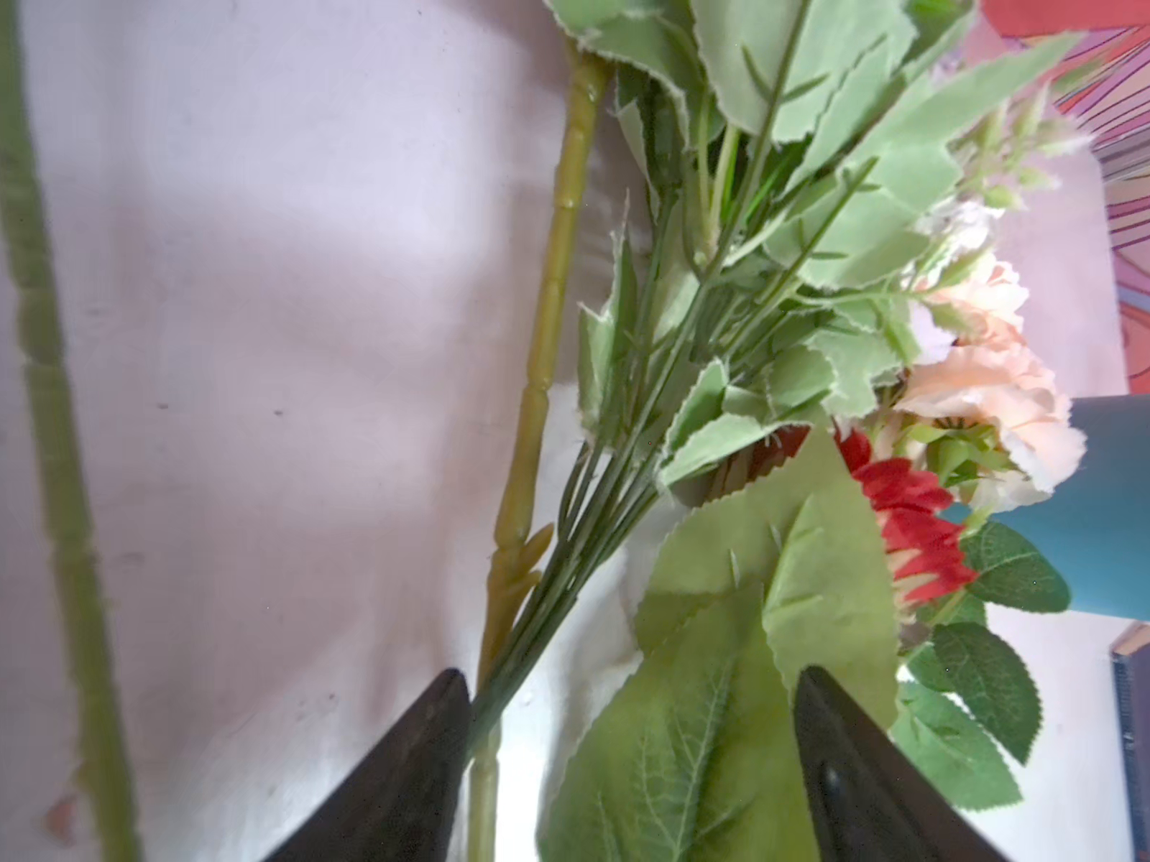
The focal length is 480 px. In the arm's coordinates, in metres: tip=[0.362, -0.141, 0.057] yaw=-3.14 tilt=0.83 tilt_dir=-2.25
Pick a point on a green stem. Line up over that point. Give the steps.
Green stem: pixel (103, 770)
Where the gripper would land: (531, 645)
Gap right in the picture ≈ -0.080 m
Gap up in the picture ≈ -0.008 m
Picture right, in the arm's axes = (cos(yaw), sin(yaw)) = (cos(-3.14), sin(-3.14)) = (-1.000, -0.002)
Picture up, in the arm's axes = (-sin(yaw), cos(yaw)) = (0.002, -1.000)
Move = gap right * picture right + gap up * picture up = -0.080 * (-1.000, -0.002) + (-0.008) * (0.002, -1.000) = (0.080, 0.008) m
New position = tip + move = (0.362, -0.141) + (0.080, 0.008) = (0.442, -0.133) m
Distance to move = sqrt(0.080^2 + 0.008^2) = 0.080 m
Lined up already (within 0.02 m)? 0.080 >= 0.02, so no
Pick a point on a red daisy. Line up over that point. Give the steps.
Red daisy: pixel (903, 492)
Where the gripper would land: (531, 645)
Gap right in the picture ≈ 0.063 m
Gap up in the picture ≈ 0.038 m
Picture right, in the arm's axes = (cos(yaw), sin(yaw)) = (cos(-3.14), sin(-3.14)) = (-1.000, -0.002)
Picture up, in the arm's axes = (-sin(yaw), cos(yaw)) = (0.002, -1.000)
Move = gap right * picture right + gap up * picture up = 0.063 * (-1.000, -0.002) + 0.038 * (0.002, -1.000) = (-0.063, -0.038) m
New position = tip + move = (0.362, -0.141) + (-0.063, -0.038) = (0.299, -0.179) m
Distance to move = sqrt((-0.063)^2 + (-0.038)^2) = 0.074 m
Lined up already (within 0.02 m)? 0.074 >= 0.02, so no
